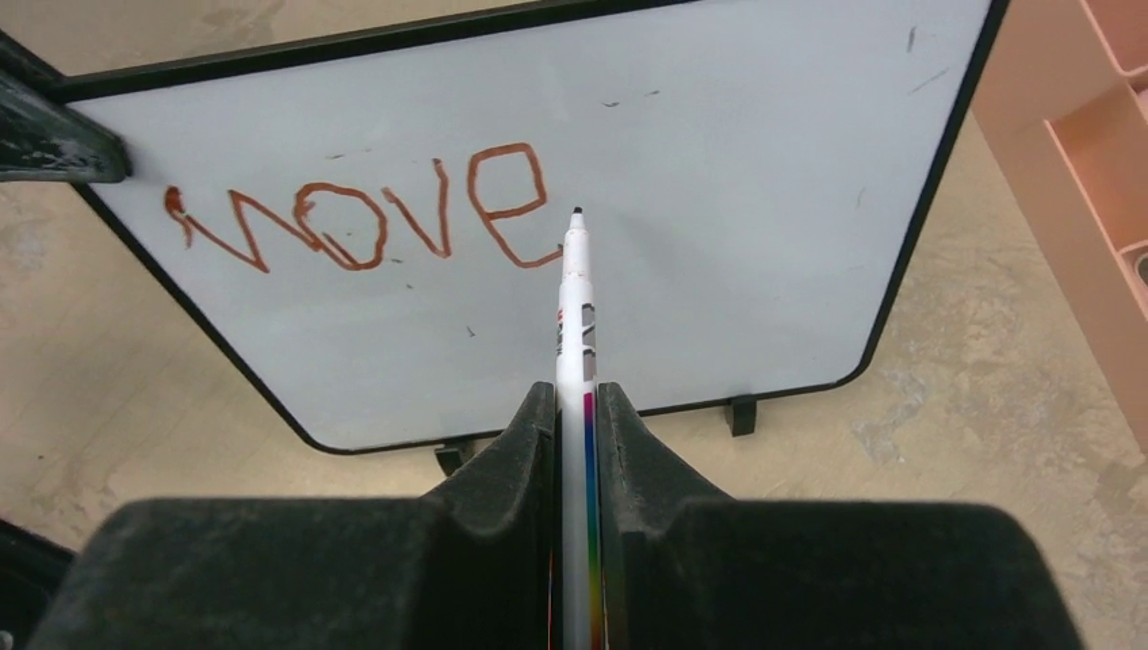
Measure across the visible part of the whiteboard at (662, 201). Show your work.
Real size ≈ 29.9 cm
Edges: (153, 271), (942, 164)
Size in pixels = √((942 - 153)² + (271 - 164)²) = 796 px
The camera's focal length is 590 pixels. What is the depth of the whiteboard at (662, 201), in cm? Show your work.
Distance from the camera = focal length · real size / size in pixels = 590 · 29.9 / 796 = 22.2 cm
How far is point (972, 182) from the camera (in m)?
0.36
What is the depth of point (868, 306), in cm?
27.0
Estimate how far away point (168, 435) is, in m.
0.34
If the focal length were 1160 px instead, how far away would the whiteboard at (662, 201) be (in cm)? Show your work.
Distance from the camera = focal length · real size / size in pixels = 1160 · 29.9 / 796 = 43.6 cm
